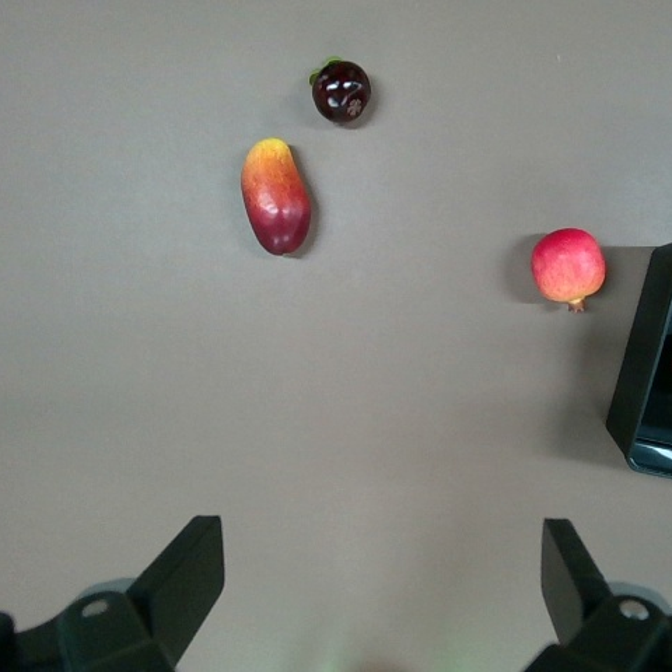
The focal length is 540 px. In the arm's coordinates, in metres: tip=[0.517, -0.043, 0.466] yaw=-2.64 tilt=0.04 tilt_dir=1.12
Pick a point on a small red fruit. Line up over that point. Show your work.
Small red fruit: at (569, 259)
Going straight down, the gripper lands at: (420, 351)
Offset right in the image ≈ 0.153 m
Offset up in the image ≈ 0.101 m
Image right, in the arm's axes = (cos(yaw), sin(yaw)) = (cos(-2.64), sin(-2.64)) = (-0.877, -0.481)
Image up, in the arm's axes = (-sin(yaw), cos(yaw)) = (0.481, -0.877)
Move = offset right × image right + offset up × image up = 0.153 × (-0.877, -0.481) + 0.101 × (0.481, -0.877) = (-0.086, -0.162) m
Target = tip + move = (0.517, -0.043) + (-0.086, -0.162) = (0.431, -0.205) m
Distance to move = √((-0.086)² + (-0.162)²) = 0.183 m
Lined up before moving (within 0.02 m)? 0.183 ≥ 0.02, so no
